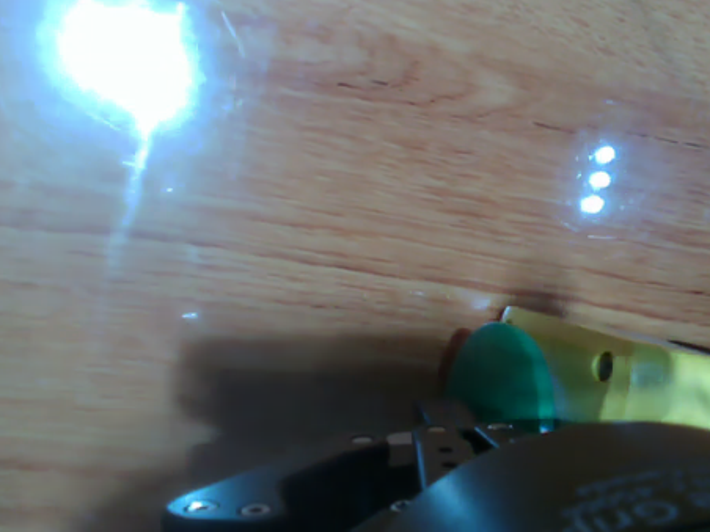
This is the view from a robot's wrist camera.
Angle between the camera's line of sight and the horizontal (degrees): 75 degrees
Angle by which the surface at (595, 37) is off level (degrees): 0 degrees
